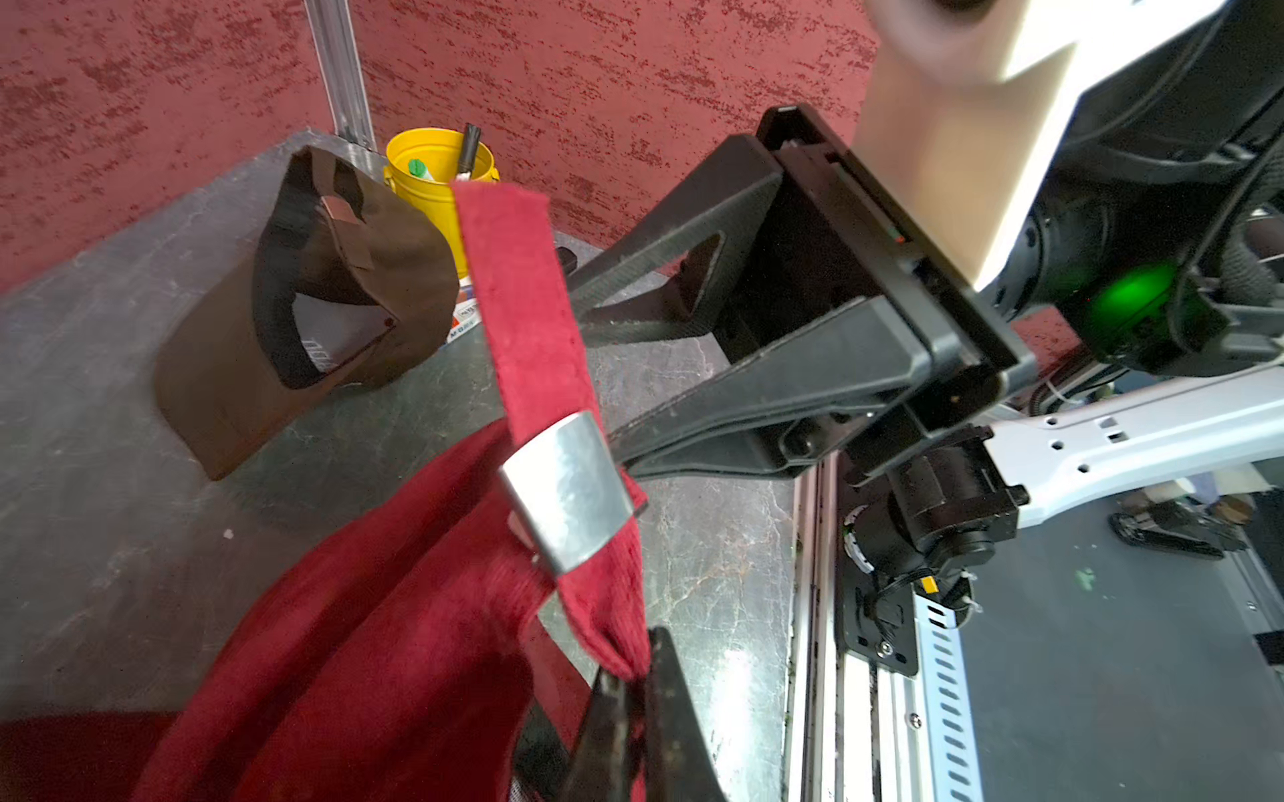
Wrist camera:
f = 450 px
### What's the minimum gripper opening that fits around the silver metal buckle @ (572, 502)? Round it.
2 cm.

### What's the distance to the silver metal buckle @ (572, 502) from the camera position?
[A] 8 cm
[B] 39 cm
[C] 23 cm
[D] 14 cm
[A] 8 cm

